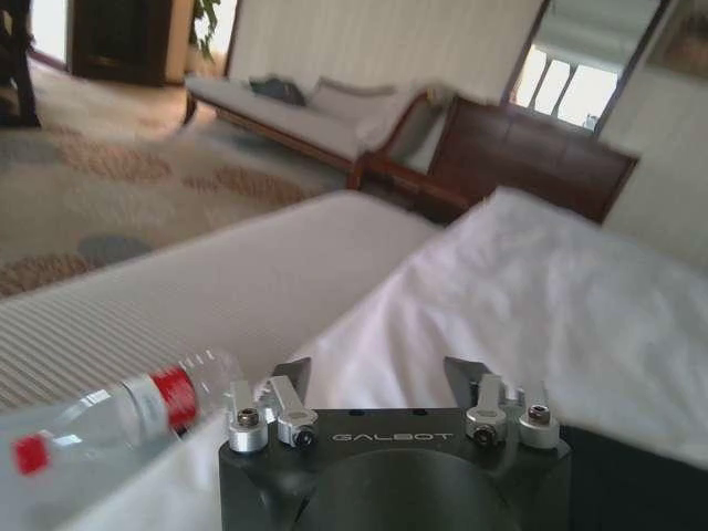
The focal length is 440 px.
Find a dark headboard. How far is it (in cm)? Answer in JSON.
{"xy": [492, 146], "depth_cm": 271.5}
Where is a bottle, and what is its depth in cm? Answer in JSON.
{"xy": [126, 414], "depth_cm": 39.5}
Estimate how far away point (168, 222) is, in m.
1.849
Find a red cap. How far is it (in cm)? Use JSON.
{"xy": [30, 448], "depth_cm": 35.5}
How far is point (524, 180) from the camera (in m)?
2.695
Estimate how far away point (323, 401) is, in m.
0.352
